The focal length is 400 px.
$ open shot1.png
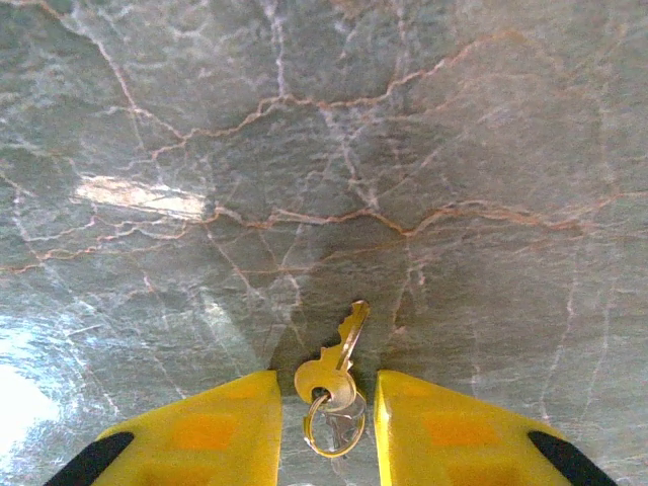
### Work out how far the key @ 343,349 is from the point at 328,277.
about 1.8 centimetres

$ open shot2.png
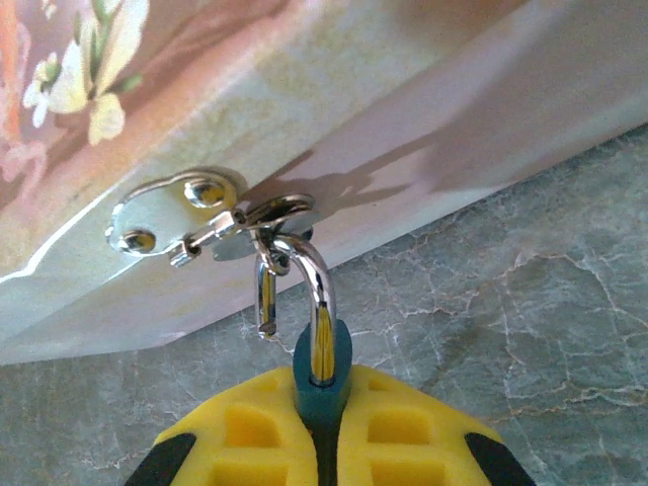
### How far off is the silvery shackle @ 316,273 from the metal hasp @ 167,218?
about 2.5 centimetres

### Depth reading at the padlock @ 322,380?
about 7.0 centimetres

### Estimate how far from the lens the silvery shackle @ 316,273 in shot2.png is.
about 6.6 centimetres

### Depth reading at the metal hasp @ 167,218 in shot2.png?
about 5.8 centimetres

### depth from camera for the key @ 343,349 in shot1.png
about 8.4 centimetres

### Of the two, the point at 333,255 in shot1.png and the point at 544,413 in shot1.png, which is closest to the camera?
the point at 333,255 in shot1.png

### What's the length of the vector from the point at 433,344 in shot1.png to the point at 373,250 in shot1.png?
about 2.8 centimetres

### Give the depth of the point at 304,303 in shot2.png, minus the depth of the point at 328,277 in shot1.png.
6.9 centimetres

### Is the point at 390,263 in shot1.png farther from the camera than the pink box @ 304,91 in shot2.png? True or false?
true

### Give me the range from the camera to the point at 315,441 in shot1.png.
about 10.4 centimetres

